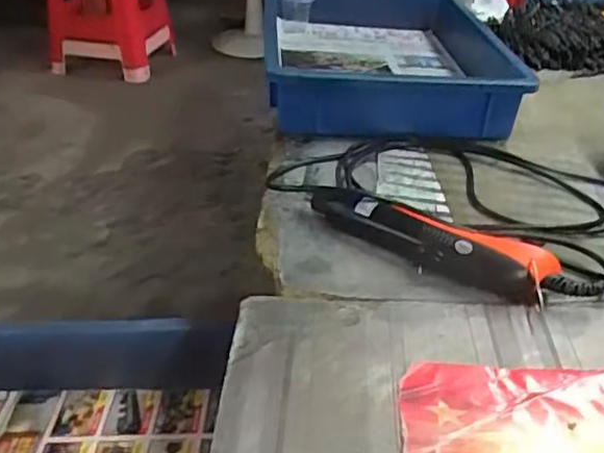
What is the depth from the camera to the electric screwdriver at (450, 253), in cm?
52.8
